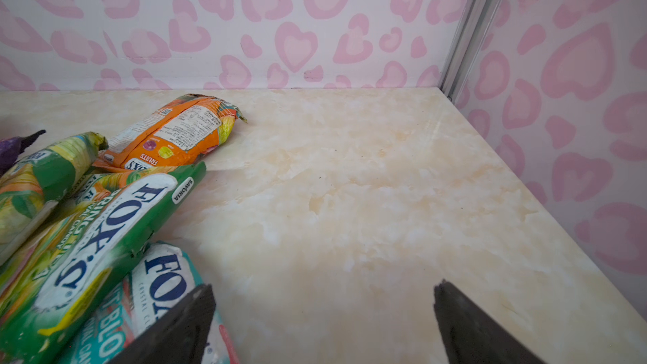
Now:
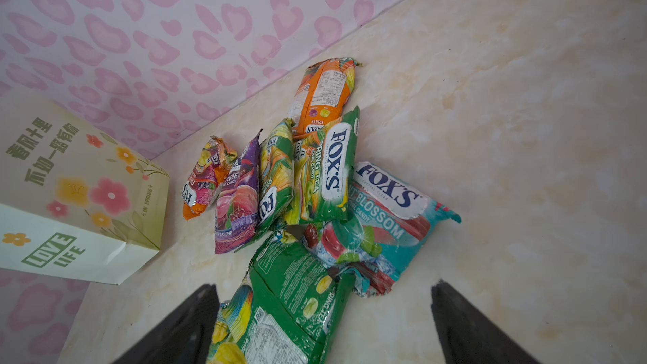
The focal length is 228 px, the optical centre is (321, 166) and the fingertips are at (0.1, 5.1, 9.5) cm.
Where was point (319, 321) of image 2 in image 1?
out of view
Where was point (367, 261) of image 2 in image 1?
out of view
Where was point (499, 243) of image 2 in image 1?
out of view
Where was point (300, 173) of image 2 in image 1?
[49, 229]
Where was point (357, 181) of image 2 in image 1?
[133, 280]
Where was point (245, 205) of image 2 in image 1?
out of view
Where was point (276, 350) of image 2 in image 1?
out of view
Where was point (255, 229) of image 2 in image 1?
out of view
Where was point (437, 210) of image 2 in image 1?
out of view
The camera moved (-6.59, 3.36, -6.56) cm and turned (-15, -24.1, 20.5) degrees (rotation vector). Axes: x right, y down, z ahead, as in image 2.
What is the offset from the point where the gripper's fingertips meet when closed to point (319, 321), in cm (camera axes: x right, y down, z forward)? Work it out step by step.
Match in image 1: out of view, so can't triangulate
Depth ≈ 21.2 cm
Right of the camera ≈ -0.2 cm
Down from the camera ≈ 13.4 cm
Offset = (right, down, depth) − fingertips = (-0.2, 13.4, 21.2) − (0.1, 5.1, 9.5) = (-0.3, 8.3, 11.7) cm
If I closed now, would that point be between the fingertips? no
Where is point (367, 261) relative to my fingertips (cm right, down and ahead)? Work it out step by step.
Match in image 1: out of view, so can't triangulate
Depth ≈ 22.7 cm
Right of the camera ≈ 4.5 cm
Down from the camera ≈ 8.8 cm
Offset = (right, down, depth) − fingertips = (4.5, 8.8, 22.7) − (0.1, 5.1, 9.5) = (4.4, 3.7, 13.2) cm
If I closed now, would that point be between the fingertips? no
